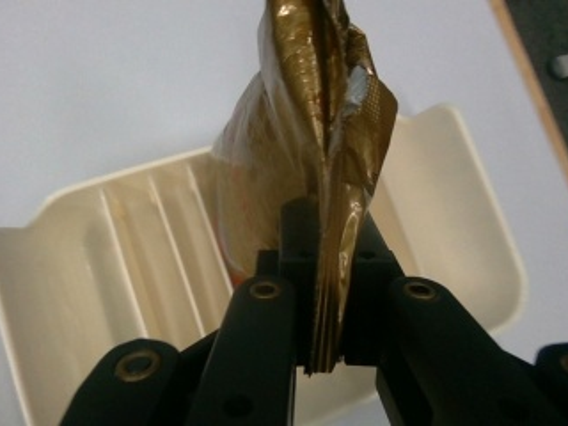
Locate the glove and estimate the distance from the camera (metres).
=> no glove in view
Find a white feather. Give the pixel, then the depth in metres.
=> not visible
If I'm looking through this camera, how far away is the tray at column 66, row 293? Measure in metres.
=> 0.224
